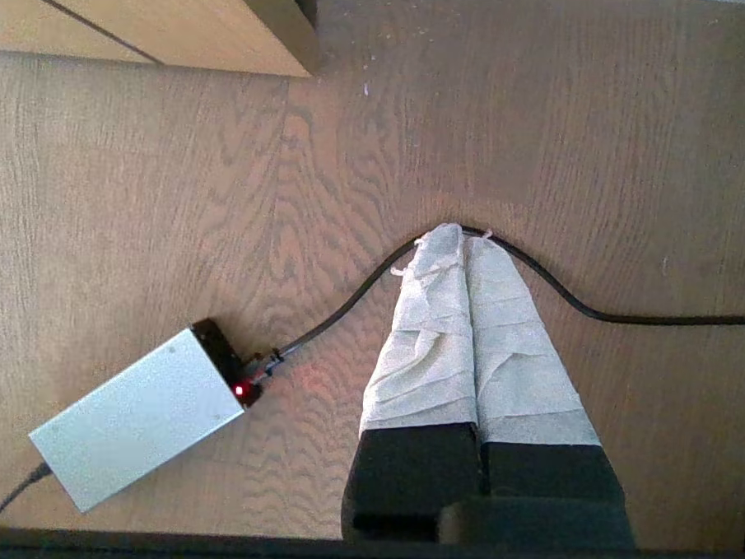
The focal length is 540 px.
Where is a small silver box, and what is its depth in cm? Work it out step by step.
Location: (164, 403)
Edges: (112, 378), (164, 461)
Size in pixels = sqrt((164 - 112)^2 + (461 - 378)^2) = 98 px
Physical size ≈ 10.0 cm
Depth = focal length * physical size / size in pixels = 540 * 10.0 / 98 = 55.1 cm
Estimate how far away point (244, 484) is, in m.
0.599
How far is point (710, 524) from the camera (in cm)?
57.0
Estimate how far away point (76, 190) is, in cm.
58.0
